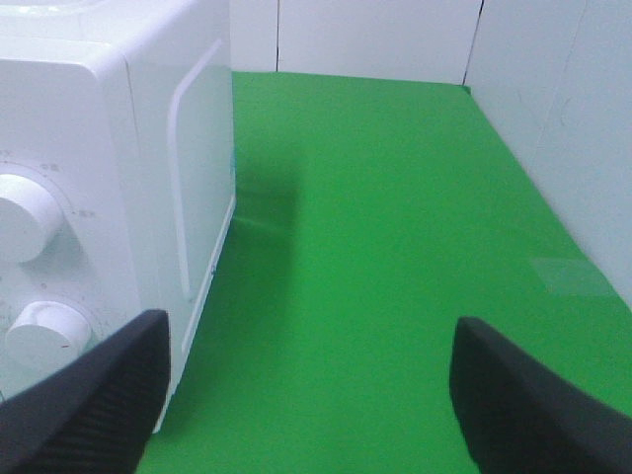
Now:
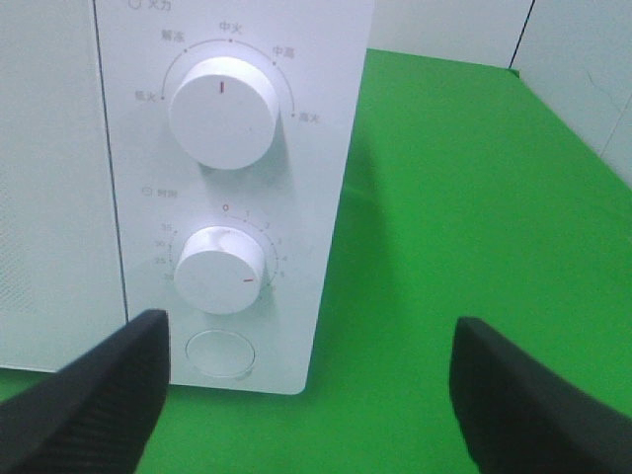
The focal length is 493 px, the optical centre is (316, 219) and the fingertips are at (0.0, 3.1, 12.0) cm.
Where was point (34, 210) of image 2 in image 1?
out of view
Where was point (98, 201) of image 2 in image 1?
out of view
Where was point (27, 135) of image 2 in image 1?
out of view
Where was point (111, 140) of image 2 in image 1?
out of view
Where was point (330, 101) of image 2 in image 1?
[100, 201]
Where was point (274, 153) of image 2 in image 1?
[68, 243]
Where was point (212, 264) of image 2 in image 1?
[32, 335]
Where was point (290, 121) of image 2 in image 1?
[73, 218]
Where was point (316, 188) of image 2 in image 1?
[112, 266]
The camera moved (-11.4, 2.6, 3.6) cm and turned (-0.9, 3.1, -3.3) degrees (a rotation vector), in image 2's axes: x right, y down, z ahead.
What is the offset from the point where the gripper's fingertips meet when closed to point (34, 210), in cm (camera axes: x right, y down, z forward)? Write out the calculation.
Same point in image 1: out of view, so can't triangulate
Depth by eye ≈ 21.1 cm
Right of the camera ≈ -11.9 cm
Down from the camera ≈ -0.4 cm
From the fingertips = (right, down, depth) - fingertips = (-11.9, -0.4, 21.1) - (0.0, 3.1, 12.0) = (-11.9, -3.5, 9.1) cm
Would the fingertips close on that exact spot? no
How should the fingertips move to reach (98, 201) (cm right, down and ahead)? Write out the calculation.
Same point in image 1: out of view, so can't triangulate
Depth by eye ≈ 20.8 cm
Right of the camera = (x - centre x) * depth / focal length = (98 - 316) * 20.8 / 493 = -9.2 cm
Down from the camera = (y - centre y) * depth / focal length = (201 - 219) * 20.8 / 493 = -0.8 cm
From the fingertips = (right, down, depth) - fingertips = (-9.2, -0.8, 20.8) - (0.0, 3.1, 12.0) = (-9.2, -3.9, 8.8) cm
Would the fingertips close on that exact spot? no
